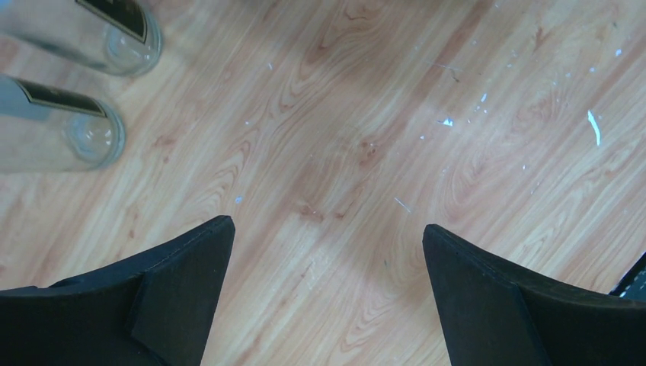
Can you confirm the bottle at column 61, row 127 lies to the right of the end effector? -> no
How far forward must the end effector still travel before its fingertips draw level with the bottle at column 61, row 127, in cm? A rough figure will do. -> 14 centimetres or so.
